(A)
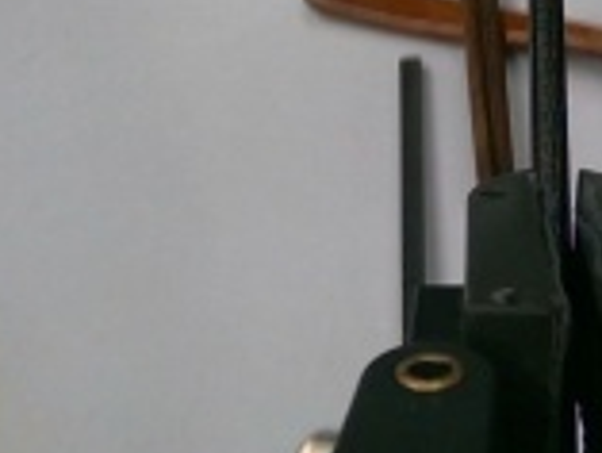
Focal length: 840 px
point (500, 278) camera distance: 7.8 centimeters
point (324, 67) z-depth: 24.1 centimeters
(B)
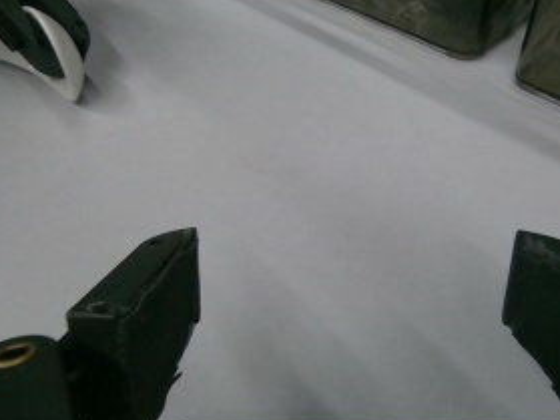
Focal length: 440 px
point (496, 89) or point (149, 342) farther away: point (496, 89)
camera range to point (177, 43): 25.1 centimeters
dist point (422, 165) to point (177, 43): 16.2 centimeters
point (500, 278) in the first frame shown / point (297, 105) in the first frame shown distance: 16.5 centimeters
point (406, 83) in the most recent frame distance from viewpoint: 19.6 centimeters
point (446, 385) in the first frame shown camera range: 6.8 centimeters
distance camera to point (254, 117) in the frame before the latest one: 24.0 centimeters
